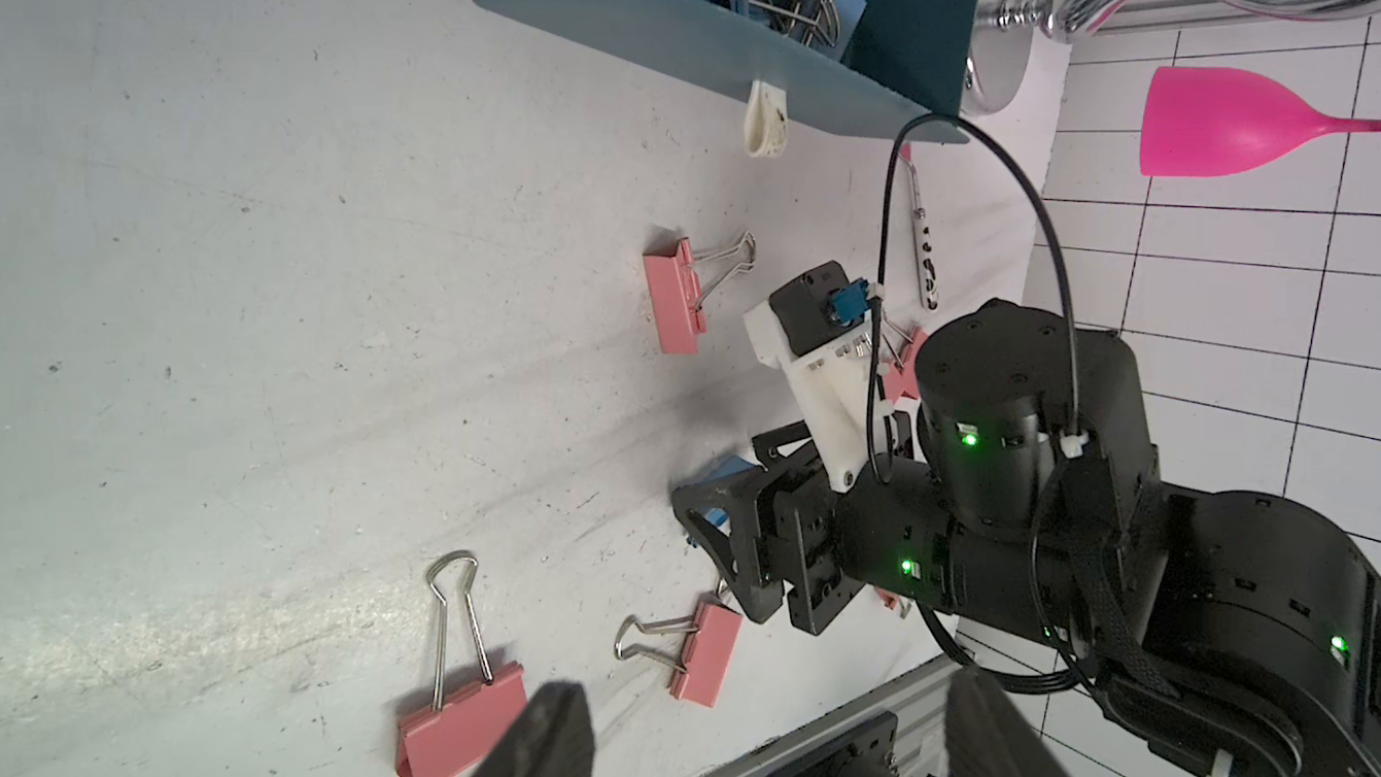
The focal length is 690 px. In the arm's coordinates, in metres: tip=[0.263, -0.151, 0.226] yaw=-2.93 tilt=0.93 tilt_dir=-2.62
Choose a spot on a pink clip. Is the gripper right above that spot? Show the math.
Pink clip: at (677, 290)
Spot straight below the gripper: (230, 390)
Offset right in the picture ≈ 0.181 m
Offset up in the picture ≈ 0.005 m
Picture right, in the arm's axes = (cos(yaw), sin(yaw)) = (cos(-2.93), sin(-2.93)) = (-0.978, -0.210)
Picture up, in the arm's axes = (-sin(yaw), cos(yaw)) = (0.210, -0.978)
Move = offset right · picture right + offset up · picture up = 0.181 · (-0.978, -0.210) + 0.005 · (0.210, -0.978) = (-0.176, -0.043) m
Target = tip + move = (0.263, -0.151) + (-0.176, -0.043) = (0.087, -0.194) m
Distance to move = √((-0.176)² + (-0.043)²) = 0.181 m
Lined up (within 0.02 m)? 0.181 ≥ 0.02, so no
